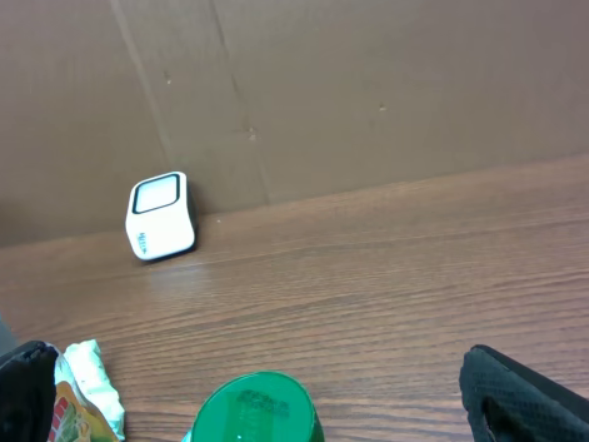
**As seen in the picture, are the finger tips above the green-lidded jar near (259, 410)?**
Yes.

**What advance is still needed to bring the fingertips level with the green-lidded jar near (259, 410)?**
Something like 0.077m.

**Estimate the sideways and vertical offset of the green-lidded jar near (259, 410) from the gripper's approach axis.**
Move the gripper 0.005m to the left and 0.108m down.

